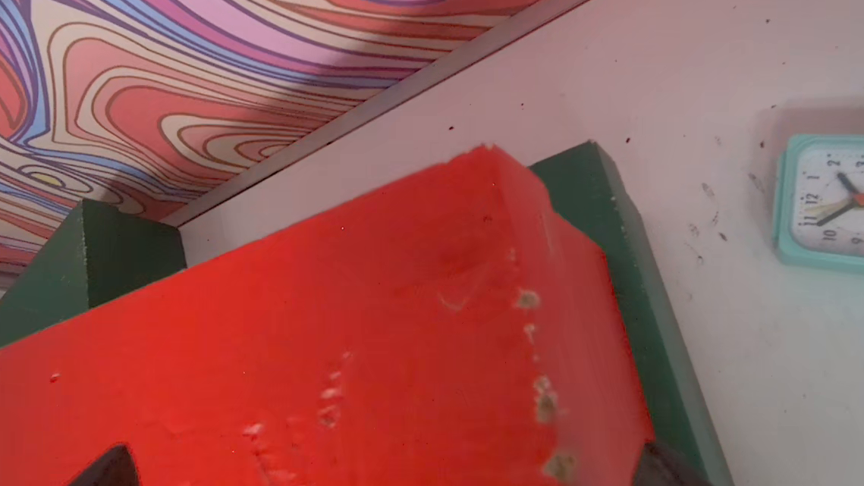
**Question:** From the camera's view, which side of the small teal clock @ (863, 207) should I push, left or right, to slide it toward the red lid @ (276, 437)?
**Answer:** right

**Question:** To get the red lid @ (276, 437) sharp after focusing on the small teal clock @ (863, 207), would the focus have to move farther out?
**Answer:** no

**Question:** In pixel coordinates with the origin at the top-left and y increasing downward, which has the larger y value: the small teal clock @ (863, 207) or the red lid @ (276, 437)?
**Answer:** the red lid

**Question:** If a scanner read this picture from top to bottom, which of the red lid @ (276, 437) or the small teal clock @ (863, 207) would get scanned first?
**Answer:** the small teal clock

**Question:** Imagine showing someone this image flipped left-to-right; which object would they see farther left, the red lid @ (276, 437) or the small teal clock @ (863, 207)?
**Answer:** the small teal clock

